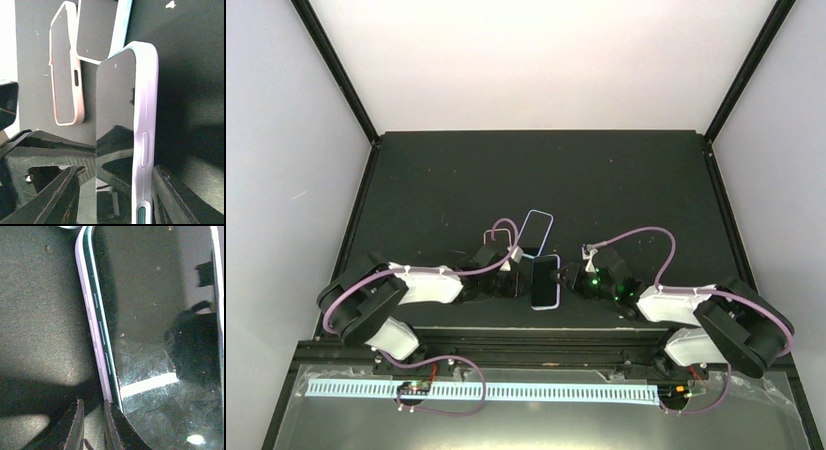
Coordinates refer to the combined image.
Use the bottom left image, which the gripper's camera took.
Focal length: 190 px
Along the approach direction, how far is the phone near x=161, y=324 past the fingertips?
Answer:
Along the gripper's pointing direction, the phone near x=161, y=324 lies ahead of the fingertips by 4.1 centimetres.
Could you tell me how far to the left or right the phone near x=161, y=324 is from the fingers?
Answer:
Relative to the jaws, the side-to-side position of the phone near x=161, y=324 is 4.1 centimetres to the right.
